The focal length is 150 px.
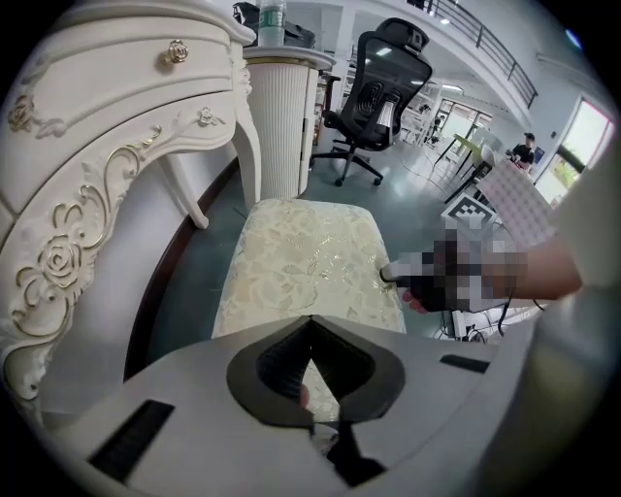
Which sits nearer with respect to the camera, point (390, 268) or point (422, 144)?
point (390, 268)

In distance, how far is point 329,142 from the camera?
62.11 inches

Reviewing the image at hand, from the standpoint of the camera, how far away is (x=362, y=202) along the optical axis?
38.50 inches

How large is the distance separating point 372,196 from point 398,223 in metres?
0.29

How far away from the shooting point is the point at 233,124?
22.3cm

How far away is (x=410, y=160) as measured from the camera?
1.84 m

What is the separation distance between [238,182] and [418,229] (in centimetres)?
134.0

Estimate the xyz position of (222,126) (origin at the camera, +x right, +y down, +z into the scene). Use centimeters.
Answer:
(-15.5, -21.4, 19.5)

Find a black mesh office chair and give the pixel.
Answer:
(378, 92)

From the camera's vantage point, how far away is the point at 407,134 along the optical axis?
2547 millimetres

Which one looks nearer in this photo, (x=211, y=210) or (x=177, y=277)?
(x=177, y=277)

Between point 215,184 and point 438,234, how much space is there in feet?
5.32

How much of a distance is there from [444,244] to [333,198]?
850 millimetres

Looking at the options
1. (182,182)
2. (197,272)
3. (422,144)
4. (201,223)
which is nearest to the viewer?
(182,182)

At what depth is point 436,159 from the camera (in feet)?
8.11

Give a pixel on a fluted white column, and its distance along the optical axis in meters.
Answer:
[282, 127], 0.512 meters

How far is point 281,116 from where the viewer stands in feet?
1.55

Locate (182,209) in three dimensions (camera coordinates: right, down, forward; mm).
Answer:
(-596, -176, 551)

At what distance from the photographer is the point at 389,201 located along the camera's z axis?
104.5 centimetres
